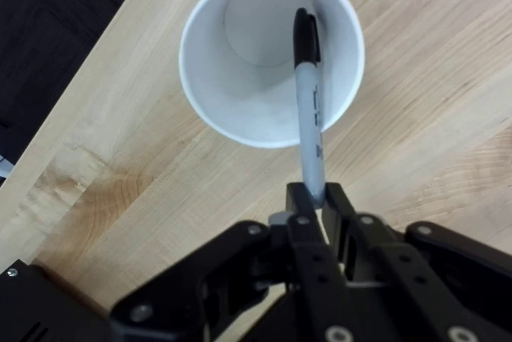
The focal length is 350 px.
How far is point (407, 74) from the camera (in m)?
0.265
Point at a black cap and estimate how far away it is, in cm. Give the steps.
Position in the image: (306, 42)
Edge pixels: (292, 37), (318, 35)
Apparent size = √((318 − 292)² + (37 − 35)²) = 26 px
Physical size ≈ 1.3 cm
Depth = focal length × physical size / apparent size = 350 × 1.3 / 26 = 17.5 cm
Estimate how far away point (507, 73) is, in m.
0.256
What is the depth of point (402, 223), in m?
0.320
